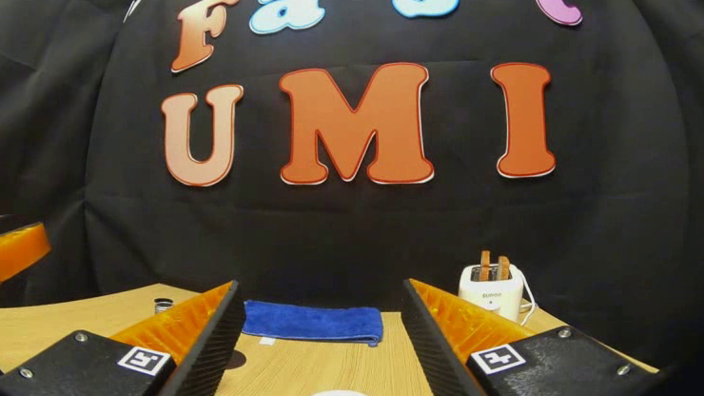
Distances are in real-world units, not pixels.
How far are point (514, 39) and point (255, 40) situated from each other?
74.4cm

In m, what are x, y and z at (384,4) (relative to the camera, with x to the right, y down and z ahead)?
(0.110, -0.606, 0.687)

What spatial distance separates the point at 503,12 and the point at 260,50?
2.377 ft

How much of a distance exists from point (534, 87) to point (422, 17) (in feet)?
1.188

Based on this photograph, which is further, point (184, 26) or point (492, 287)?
point (184, 26)

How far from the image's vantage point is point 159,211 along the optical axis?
0.807 meters

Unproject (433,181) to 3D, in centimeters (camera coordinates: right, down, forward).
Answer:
(19.1, -4.0, 69.3)

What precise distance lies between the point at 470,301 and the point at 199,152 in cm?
79.0

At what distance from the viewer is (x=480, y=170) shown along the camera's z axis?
0.668 meters

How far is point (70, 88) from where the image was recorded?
62.3 cm

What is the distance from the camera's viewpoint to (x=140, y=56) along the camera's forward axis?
0.800m

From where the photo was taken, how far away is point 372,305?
761 millimetres

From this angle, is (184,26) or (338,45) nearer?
(338,45)

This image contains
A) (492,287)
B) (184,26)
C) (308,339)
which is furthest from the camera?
(184,26)

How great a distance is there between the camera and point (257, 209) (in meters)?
0.760

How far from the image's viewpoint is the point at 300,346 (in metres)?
0.590

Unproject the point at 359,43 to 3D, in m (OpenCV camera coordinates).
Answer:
(0.028, -0.452, 0.697)

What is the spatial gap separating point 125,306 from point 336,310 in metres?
0.575

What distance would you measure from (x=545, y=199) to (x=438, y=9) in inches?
24.91

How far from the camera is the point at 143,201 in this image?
0.809 m

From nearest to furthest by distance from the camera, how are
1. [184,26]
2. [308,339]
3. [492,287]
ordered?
[492,287] < [308,339] < [184,26]

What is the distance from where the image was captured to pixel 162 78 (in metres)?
0.800
